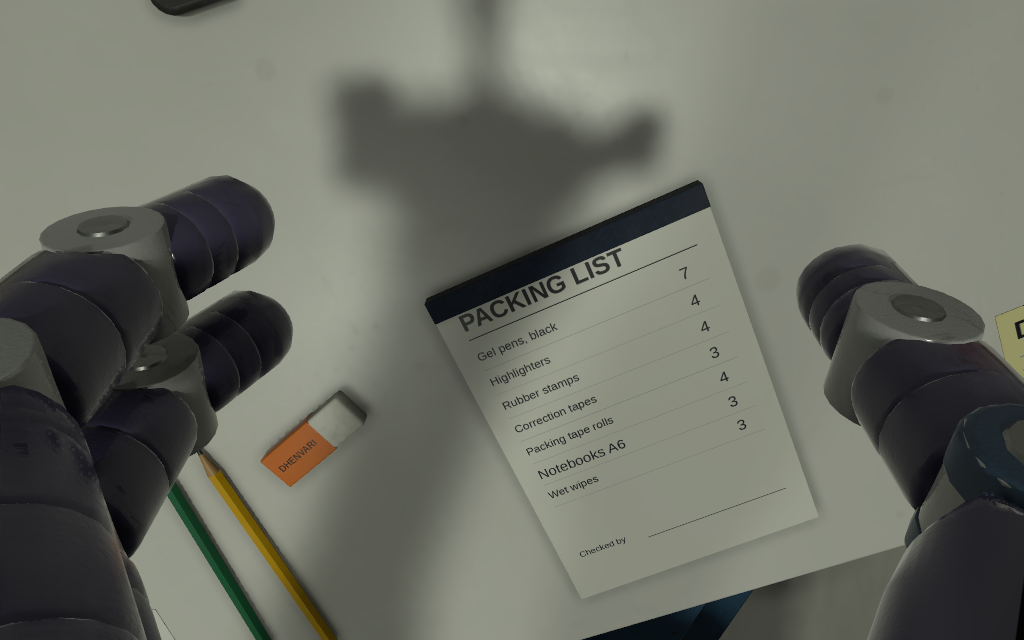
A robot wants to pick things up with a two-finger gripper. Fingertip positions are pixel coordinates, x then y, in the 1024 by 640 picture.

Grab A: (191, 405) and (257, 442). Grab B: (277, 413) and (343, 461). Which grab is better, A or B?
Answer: B

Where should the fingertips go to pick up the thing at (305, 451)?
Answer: [[285, 407], [345, 460]]

